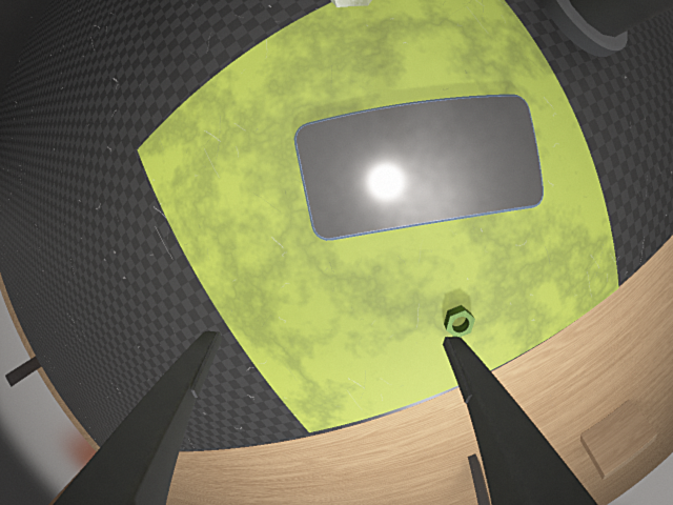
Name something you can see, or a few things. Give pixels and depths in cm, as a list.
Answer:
- phone (419, 164): 16.0 cm
- nut (462, 327): 18.4 cm

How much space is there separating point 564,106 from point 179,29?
0.319 meters

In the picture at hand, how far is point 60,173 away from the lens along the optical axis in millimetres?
218

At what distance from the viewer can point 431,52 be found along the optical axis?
0.482 ft

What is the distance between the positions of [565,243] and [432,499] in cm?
193.8

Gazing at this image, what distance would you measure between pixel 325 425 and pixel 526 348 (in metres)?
0.192

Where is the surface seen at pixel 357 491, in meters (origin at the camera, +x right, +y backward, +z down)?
(0.124, -1.260, 1.445)

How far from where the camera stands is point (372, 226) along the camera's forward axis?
0.568 feet

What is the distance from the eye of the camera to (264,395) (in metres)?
0.233

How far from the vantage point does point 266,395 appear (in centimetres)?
23.2

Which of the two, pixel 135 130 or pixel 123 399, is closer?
pixel 135 130

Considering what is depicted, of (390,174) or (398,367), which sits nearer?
(390,174)

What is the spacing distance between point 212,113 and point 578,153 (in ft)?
0.905

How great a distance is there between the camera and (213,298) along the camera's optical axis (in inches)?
8.39

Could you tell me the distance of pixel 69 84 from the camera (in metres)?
0.190

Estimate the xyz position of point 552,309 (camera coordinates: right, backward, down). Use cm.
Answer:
(17.2, -17.4, 4.6)

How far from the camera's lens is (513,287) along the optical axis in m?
0.176
